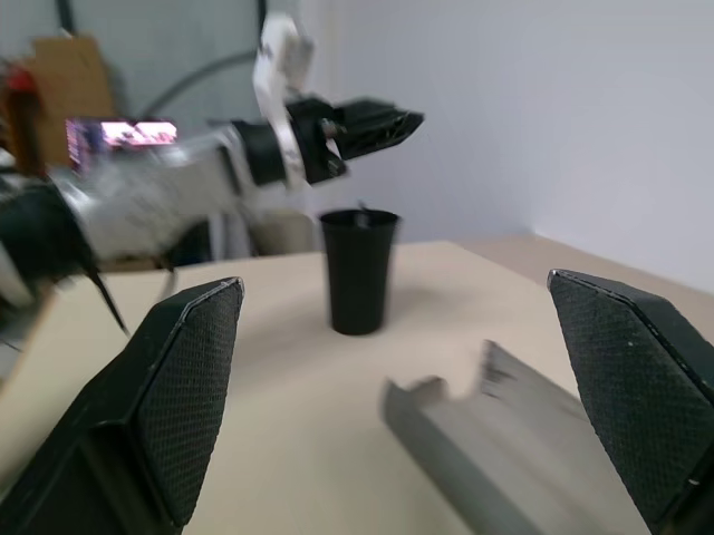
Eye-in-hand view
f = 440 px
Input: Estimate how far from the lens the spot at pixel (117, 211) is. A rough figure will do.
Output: 28 centimeters.
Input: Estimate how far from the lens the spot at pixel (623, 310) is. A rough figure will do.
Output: 7 centimeters.
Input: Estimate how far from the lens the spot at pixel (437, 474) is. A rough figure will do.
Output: 27 centimeters.
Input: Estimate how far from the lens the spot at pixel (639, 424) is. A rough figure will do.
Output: 7 centimeters.
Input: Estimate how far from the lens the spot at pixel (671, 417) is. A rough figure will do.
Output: 6 centimeters.
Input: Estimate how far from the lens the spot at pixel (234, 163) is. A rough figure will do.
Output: 30 centimeters.
